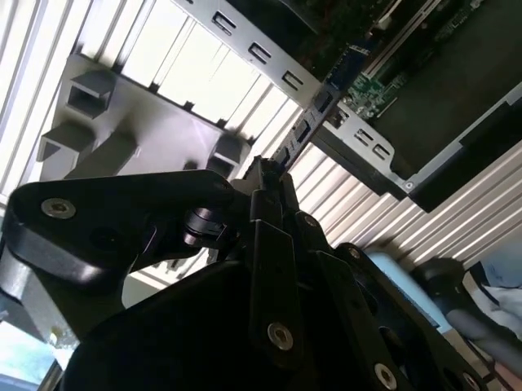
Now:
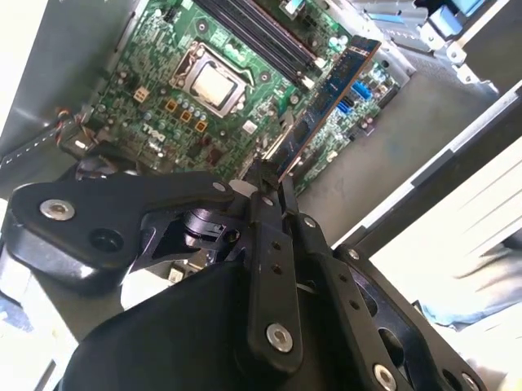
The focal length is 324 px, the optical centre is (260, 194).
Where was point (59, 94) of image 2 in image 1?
out of view
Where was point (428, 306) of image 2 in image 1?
[495, 266]
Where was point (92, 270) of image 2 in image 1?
on the gripper
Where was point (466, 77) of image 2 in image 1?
out of view
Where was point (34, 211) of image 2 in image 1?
on the gripper
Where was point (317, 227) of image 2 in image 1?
on the gripper
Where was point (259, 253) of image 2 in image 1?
on the gripper
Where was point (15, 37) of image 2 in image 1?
out of view
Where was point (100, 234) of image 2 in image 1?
on the gripper
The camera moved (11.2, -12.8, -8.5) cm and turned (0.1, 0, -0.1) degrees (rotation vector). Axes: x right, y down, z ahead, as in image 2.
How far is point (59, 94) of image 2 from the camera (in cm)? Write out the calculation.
In image 1: out of view, so can't triangulate
Depth ≈ 25.9 cm
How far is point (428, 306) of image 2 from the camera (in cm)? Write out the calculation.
In image 1: (495, 266)
Lens distortion: small
With the camera's turn undone = (495, 266) rotated by (-0.1, 0, 0.1) degrees = (495, 267)
Shift in x = 495 - 428 = 67 px
Pixels from centre = 495 - 260 = 235 px
Depth = (focal length · move right - pixels from centre · move ahead) / shift = (324 · 11.2 - 235 · (-8.5)) / 67 = (3628.8 - (-1997.5)) / 67 = 5626.3 / 67 = 84.0 cm
